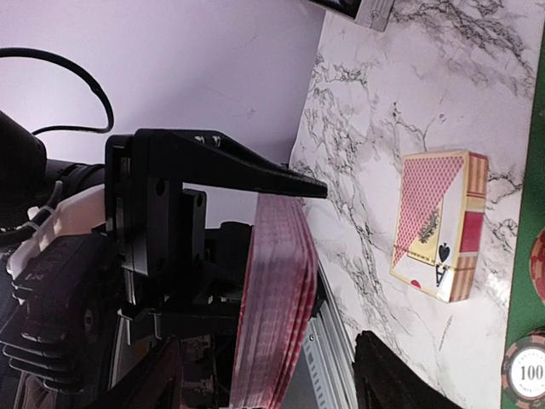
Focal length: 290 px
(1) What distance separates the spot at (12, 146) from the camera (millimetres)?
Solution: ~111 millimetres
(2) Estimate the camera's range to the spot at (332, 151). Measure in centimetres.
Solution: ~36.8 centimetres
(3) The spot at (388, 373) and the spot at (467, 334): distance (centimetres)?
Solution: ~12.7 centimetres
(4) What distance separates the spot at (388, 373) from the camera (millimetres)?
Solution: ~65 millimetres
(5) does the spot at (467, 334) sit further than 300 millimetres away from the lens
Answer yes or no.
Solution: no
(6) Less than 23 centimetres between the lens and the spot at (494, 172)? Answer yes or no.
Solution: yes
